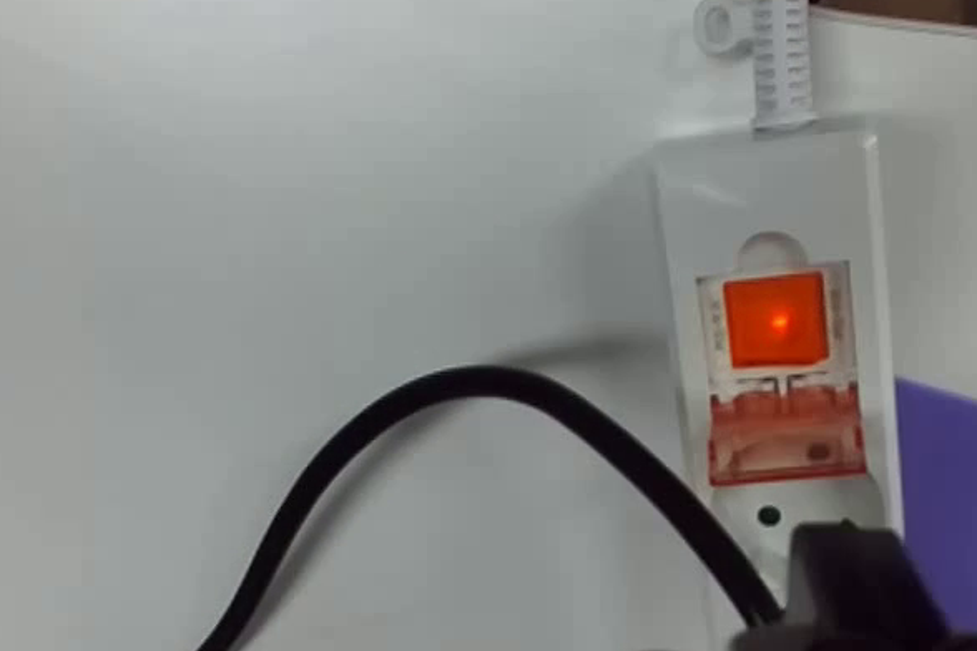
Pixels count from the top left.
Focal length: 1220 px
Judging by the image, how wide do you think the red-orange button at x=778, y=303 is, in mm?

Looks like 21 millimetres.

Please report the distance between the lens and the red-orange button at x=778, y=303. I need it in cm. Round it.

It's 26 centimetres away.

